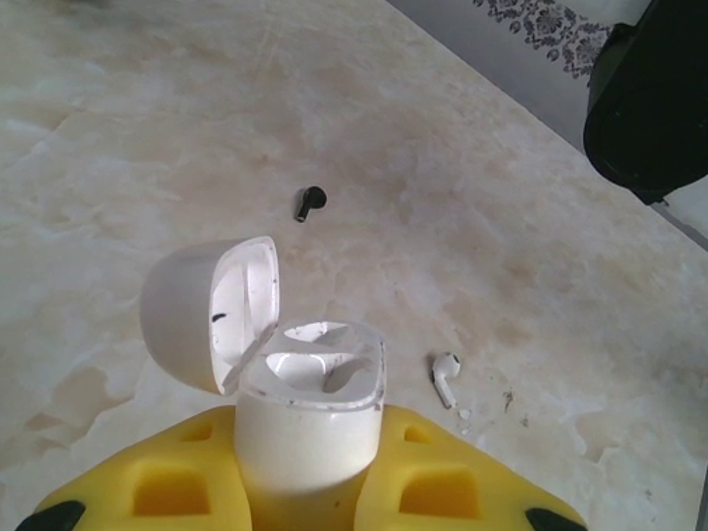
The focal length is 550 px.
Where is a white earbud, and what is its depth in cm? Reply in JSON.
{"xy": [446, 366], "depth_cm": 32.7}
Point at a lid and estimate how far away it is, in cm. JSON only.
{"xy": [210, 299], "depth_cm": 7.6}
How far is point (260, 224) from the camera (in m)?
0.359
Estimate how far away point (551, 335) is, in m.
0.396
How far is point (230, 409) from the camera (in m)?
0.088
